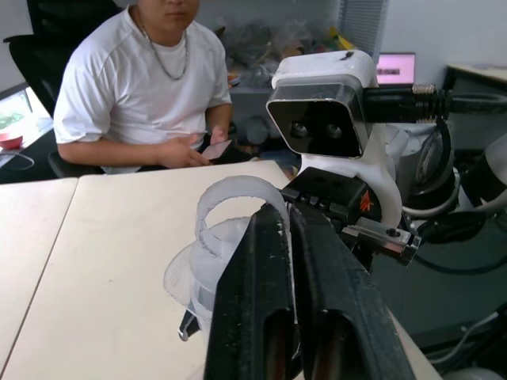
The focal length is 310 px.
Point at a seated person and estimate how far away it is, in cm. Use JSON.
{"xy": [142, 88], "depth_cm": 80.8}
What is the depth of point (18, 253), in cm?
38.6
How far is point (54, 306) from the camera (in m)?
0.32
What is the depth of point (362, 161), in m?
0.16
